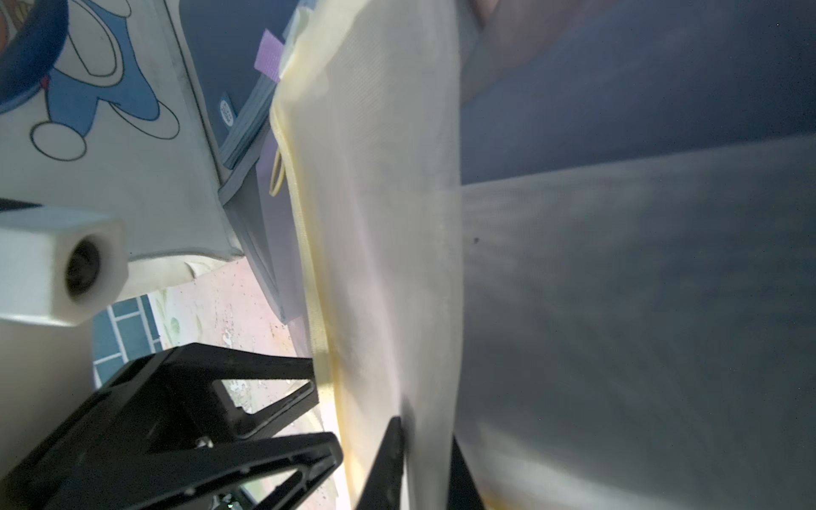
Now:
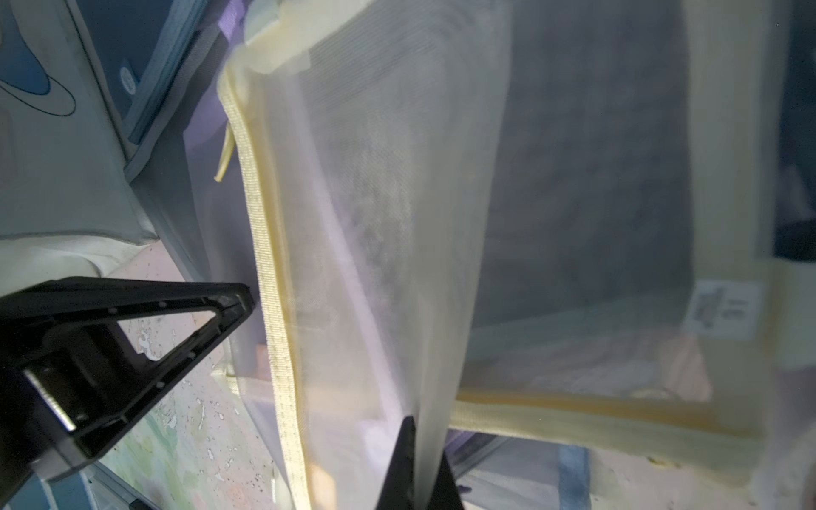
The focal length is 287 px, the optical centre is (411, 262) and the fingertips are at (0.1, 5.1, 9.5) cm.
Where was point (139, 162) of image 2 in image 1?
[232, 187]
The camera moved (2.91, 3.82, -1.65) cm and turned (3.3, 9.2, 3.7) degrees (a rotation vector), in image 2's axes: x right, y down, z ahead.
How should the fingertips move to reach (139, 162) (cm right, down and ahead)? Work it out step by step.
In image 1: (232, 187)
Lens distortion: small
Without the rotation = (232, 187) rotated by (-3.3, -9.2, -3.7) degrees = (159, 211)
Shift in y = 211 - 162 = 49 px
Pixels from centre = 211 - 262 = -51 px
Depth = (focal length * move down - pixels from centre * move ahead) / shift = (287 * 3.82 - (-51) * (-1.65)) / 49 = (1096.34 - 84.15) / 49 = 1012.19 / 49 = 20.7 cm
Right of the camera ≈ -19.6 cm
Down from the camera ≈ -6.8 cm
Offset = (right, down, depth) - fingertips = (-19.6, -6.8, 20.7) - (0.1, 5.1, 9.5) = (-19.7, -11.9, 11.2) cm
Between the fingers? no
